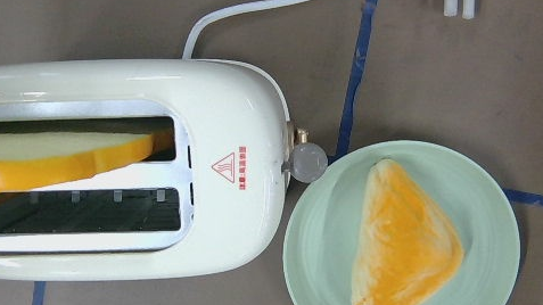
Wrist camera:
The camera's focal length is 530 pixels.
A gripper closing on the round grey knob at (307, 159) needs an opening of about 23 mm.
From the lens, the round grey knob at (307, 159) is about 313 mm away.
